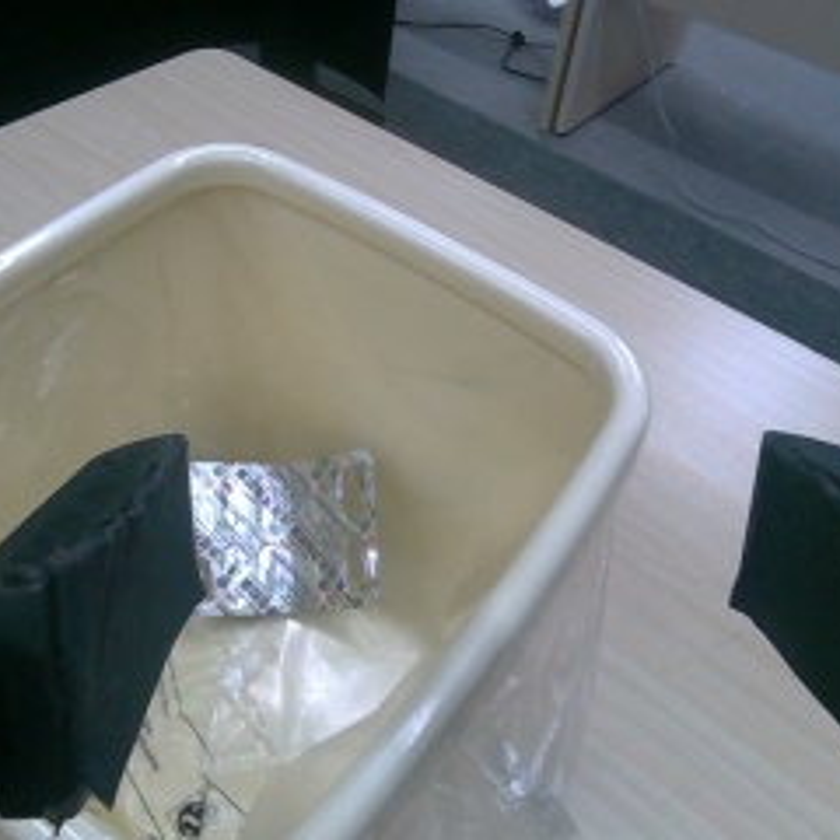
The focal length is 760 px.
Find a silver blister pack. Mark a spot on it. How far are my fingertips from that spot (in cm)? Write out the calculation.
Where the fingertips would meet: pixel (457, 463), depth ≈ 11.2 cm
Silver blister pack: pixel (281, 533), depth ≈ 29.1 cm
Ahead = object depth − fingertip depth = 29.1 − 11.2 = 17.9 cm
Right of the fingertips ≈ -5.3 cm
Down from the fingertips ≈ 3.7 cm
Total distance = √(ahead² + right² + down²) = √(17.9² + (-5.3)² + 3.7²) = 19.0 cm
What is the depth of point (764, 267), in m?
1.456
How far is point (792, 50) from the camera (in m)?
1.365
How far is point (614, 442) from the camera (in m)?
0.168
